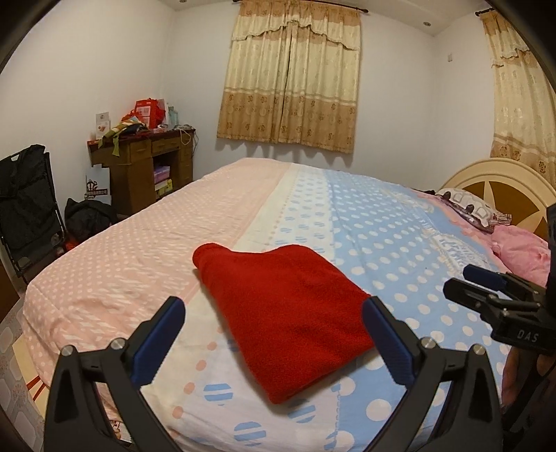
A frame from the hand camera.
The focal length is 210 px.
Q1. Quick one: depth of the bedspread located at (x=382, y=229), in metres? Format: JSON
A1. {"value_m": 0.60}

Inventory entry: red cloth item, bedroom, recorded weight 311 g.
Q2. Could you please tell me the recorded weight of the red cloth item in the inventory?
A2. 311 g

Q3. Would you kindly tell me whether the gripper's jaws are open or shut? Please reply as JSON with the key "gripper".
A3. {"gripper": "open"}

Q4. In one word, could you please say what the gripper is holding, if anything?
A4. Nothing

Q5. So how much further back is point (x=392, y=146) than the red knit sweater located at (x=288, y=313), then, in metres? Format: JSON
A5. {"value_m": 1.74}

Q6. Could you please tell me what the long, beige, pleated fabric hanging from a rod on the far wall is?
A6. A pair of curtains

